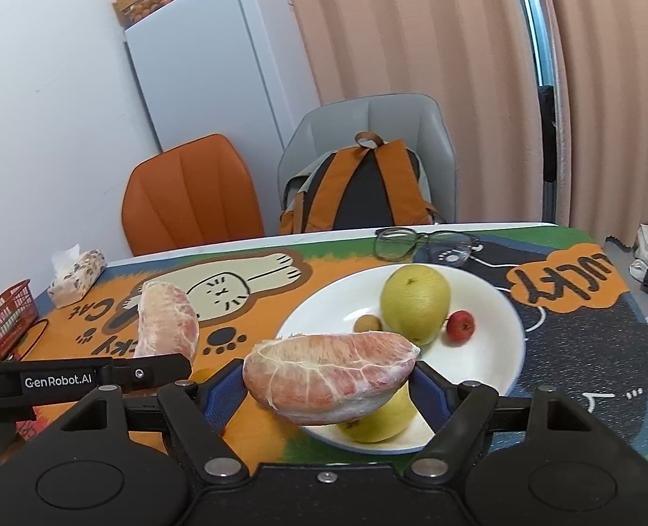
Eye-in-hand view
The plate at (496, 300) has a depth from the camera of 27 centimeters.
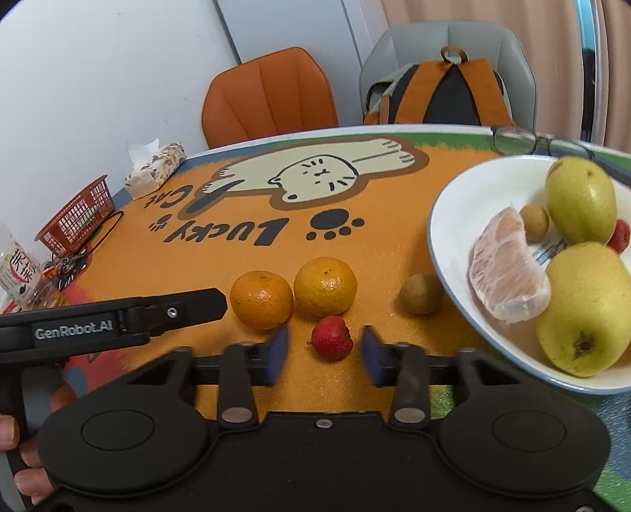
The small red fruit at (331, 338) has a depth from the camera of 16 centimeters.
